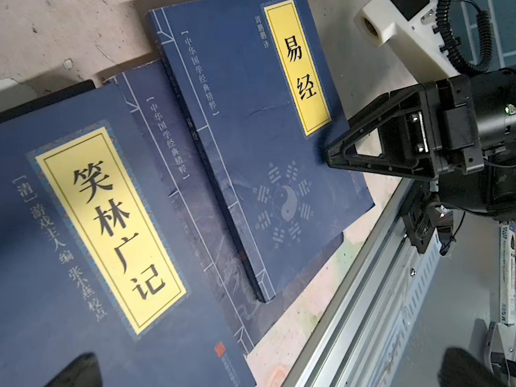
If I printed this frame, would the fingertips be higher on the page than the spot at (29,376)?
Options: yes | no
yes

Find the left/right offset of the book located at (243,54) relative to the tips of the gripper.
Left: 1.4cm.

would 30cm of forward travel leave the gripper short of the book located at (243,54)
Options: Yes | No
No

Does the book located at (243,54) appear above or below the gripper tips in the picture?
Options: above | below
above

